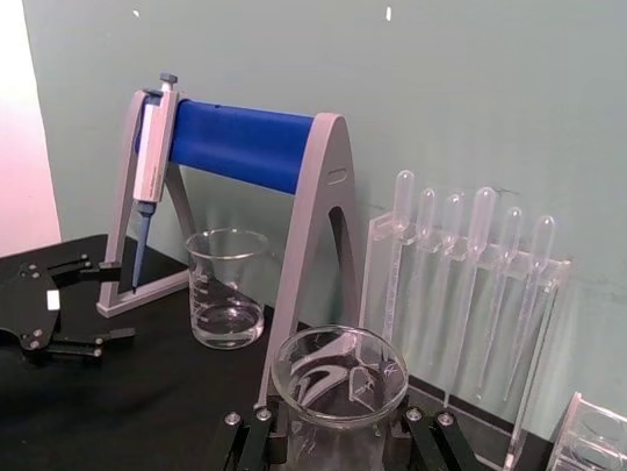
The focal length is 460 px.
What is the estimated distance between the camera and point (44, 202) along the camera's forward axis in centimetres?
100.9

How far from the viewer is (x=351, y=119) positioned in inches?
18.42

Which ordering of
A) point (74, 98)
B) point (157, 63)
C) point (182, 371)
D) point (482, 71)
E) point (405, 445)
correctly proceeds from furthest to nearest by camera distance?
point (74, 98)
point (157, 63)
point (182, 371)
point (482, 71)
point (405, 445)

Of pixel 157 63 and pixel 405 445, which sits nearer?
pixel 405 445

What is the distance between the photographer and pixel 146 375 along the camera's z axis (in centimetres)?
47.1

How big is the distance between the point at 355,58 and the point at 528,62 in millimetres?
163

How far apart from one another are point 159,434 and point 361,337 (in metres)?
0.314

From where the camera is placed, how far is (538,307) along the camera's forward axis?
0.380 metres

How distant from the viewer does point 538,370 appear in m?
0.397

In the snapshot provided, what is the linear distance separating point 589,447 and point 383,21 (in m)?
0.409

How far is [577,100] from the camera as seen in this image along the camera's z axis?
1.098ft

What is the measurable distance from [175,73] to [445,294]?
1.532ft

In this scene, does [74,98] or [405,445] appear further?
[74,98]

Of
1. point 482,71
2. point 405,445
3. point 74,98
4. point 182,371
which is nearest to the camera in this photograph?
point 405,445

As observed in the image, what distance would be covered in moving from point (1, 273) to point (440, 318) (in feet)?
1.981

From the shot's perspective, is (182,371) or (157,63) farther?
(157,63)

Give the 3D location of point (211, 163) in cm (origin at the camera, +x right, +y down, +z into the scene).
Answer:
(-10.3, -7.3, 46.3)

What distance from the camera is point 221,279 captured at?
49.0 centimetres

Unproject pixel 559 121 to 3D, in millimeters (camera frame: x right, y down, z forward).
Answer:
(187, -87, 346)

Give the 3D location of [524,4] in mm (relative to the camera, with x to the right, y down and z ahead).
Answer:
(159, -174, 341)

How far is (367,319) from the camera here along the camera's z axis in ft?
1.463

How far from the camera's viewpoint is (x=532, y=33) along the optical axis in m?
0.343

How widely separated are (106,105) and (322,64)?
0.473 m
